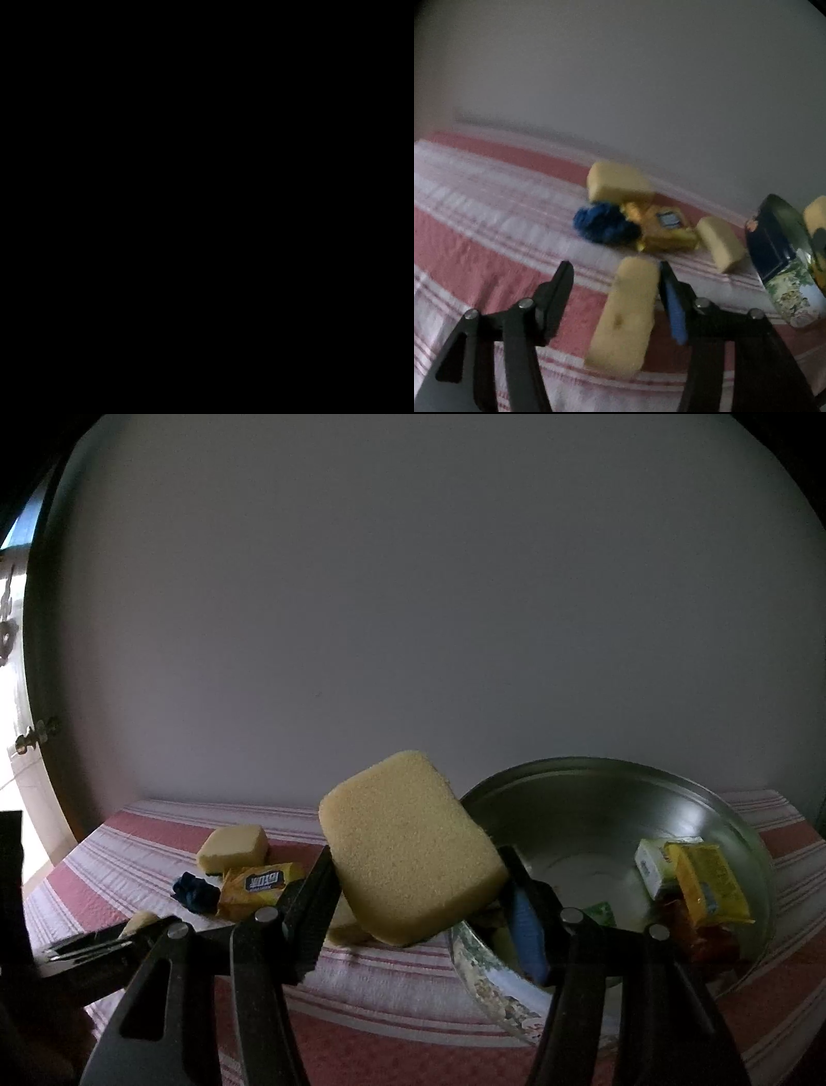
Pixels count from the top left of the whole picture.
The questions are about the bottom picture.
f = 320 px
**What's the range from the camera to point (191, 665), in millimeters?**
363 millimeters.

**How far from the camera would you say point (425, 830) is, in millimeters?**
111 millimeters.

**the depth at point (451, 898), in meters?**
0.094 meters.

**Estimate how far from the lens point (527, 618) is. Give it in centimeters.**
27.7 centimeters.

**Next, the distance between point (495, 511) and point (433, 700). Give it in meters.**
0.216 meters.

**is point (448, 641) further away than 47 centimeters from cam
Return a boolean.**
False

